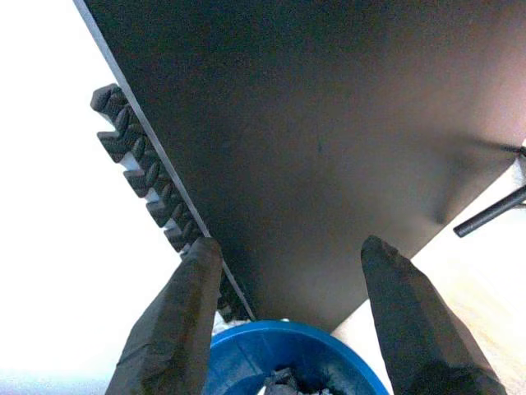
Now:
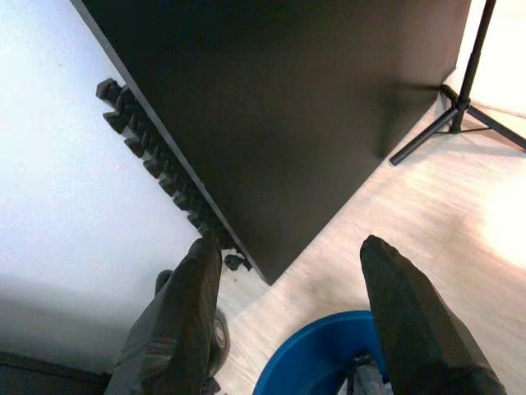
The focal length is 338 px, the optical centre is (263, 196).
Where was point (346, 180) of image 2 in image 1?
[401, 250]
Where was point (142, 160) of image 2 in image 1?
[145, 200]
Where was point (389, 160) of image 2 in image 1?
[452, 229]
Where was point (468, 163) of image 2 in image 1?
out of view
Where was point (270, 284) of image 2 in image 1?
hidden
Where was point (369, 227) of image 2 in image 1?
hidden
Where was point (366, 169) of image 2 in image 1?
[424, 238]
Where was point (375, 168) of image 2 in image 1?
[433, 236]
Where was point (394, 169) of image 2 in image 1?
[458, 241]
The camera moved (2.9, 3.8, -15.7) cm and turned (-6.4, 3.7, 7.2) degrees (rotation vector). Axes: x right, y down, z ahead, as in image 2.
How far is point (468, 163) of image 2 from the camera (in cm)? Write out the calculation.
Same point in image 1: out of view, so can't triangulate
Depth ≈ 89.4 cm
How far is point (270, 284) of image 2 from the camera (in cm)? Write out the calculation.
Same point in image 1: hidden, so can't triangulate
Depth ≈ 82.6 cm
